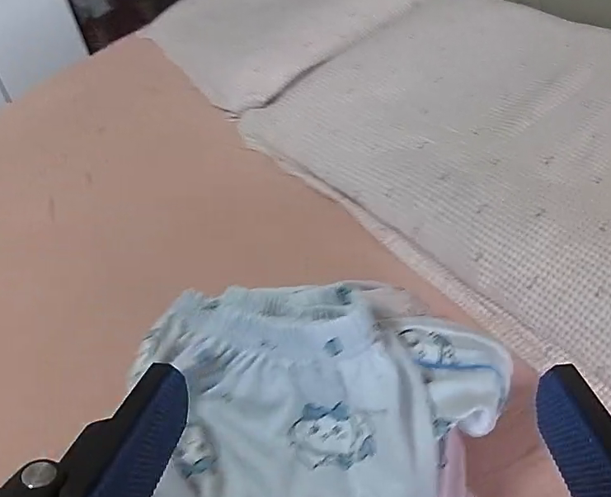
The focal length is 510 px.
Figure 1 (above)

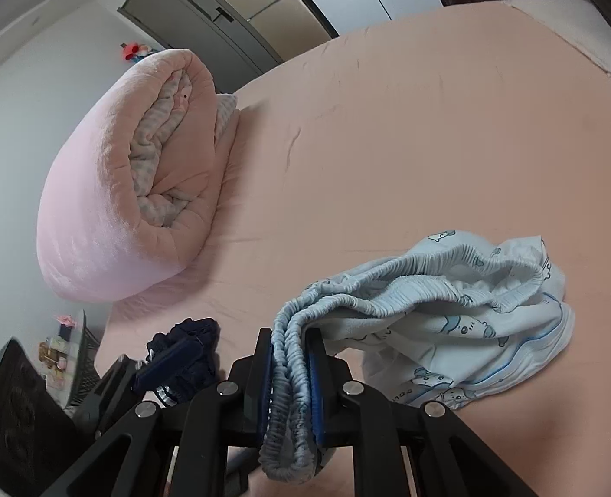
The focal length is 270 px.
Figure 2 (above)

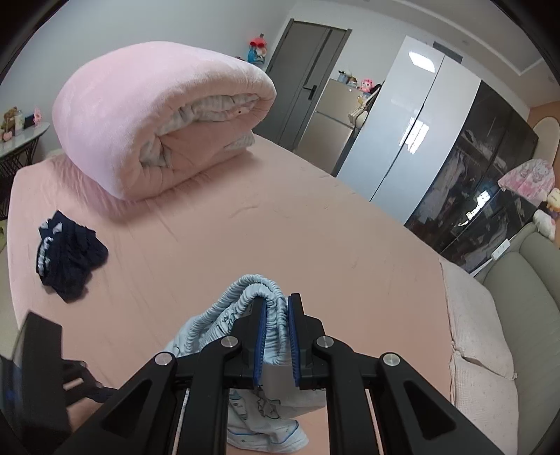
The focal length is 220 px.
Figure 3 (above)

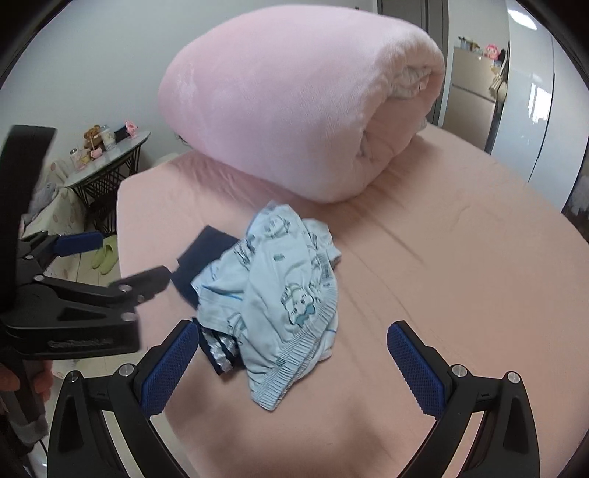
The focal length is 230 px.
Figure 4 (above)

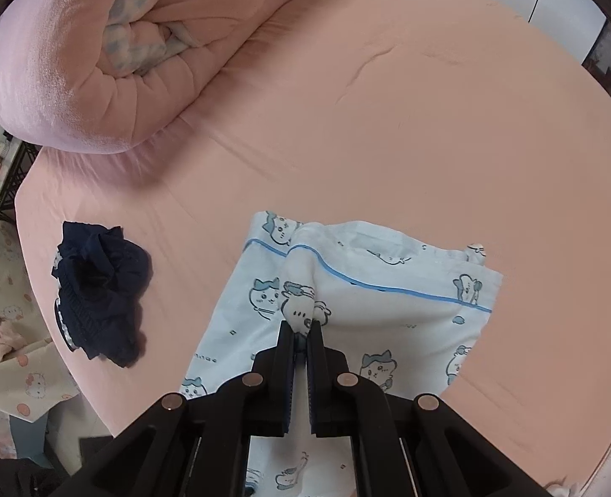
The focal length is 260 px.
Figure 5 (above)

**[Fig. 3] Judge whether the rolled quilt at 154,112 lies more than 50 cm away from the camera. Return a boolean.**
False

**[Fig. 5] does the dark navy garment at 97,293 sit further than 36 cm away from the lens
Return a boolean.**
False

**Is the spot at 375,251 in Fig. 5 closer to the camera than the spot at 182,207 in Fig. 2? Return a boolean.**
True

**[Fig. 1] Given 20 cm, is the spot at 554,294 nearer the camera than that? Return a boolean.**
False

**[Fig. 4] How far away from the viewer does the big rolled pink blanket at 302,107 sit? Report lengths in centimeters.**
Roughly 22.8 cm.

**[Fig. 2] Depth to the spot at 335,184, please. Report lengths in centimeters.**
Roughly 37.2 cm.

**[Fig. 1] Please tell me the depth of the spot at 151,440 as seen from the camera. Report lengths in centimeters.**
Roughly 9.5 cm.

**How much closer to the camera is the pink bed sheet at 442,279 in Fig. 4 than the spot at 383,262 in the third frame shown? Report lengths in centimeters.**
35.1 cm.

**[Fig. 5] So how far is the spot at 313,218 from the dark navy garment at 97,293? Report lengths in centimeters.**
Roughly 21.8 cm.

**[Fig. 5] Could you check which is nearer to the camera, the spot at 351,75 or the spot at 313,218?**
The spot at 313,218.

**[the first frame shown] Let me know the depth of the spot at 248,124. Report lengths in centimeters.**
Roughly 64.8 cm.

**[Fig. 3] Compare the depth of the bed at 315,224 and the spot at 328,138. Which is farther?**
The spot at 328,138.

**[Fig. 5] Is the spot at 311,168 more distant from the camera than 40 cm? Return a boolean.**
False

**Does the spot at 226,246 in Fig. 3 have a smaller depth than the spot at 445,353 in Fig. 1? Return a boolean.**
False

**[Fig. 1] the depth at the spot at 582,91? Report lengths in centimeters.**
Roughly 44.1 cm.

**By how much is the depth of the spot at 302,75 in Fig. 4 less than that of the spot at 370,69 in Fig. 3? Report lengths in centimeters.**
122.6 cm.

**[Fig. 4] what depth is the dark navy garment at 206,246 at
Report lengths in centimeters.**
Roughly 29.7 cm.

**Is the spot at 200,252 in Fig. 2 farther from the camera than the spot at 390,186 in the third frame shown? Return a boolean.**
False

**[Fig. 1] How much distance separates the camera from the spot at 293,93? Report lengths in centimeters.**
Roughly 63.2 cm.

